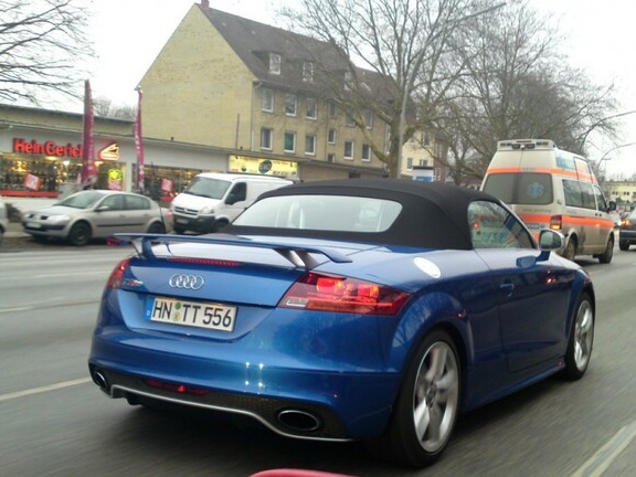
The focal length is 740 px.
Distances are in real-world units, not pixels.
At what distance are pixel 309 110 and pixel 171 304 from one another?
173 feet

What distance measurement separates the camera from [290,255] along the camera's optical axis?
3605mm

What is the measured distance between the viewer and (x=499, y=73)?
4460 cm

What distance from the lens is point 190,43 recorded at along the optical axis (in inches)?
2183

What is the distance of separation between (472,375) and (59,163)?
34050 millimetres

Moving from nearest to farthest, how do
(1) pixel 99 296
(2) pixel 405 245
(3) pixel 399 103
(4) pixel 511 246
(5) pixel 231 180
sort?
(2) pixel 405 245
(4) pixel 511 246
(1) pixel 99 296
(5) pixel 231 180
(3) pixel 399 103

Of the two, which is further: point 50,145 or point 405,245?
point 50,145

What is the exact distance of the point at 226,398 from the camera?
346cm

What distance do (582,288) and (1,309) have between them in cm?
659

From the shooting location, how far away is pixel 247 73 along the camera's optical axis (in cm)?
5222

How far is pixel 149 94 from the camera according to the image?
5733 cm

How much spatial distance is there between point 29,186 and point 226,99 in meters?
21.7

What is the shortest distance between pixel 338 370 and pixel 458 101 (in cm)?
4483

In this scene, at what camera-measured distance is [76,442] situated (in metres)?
4.07

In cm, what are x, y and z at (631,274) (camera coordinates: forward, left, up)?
(1645, -696, -80)

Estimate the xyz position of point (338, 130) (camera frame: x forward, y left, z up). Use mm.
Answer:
(58448, -1617, 8529)

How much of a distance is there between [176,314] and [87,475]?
0.88 meters

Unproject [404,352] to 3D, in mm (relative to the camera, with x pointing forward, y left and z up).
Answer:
(3596, -422, -557)

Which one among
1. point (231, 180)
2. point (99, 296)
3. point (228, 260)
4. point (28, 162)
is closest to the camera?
point (228, 260)

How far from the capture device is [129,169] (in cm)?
3897

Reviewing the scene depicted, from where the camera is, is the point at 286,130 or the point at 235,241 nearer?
the point at 235,241

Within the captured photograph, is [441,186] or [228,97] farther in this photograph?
[228,97]

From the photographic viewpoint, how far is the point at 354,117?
45296 mm
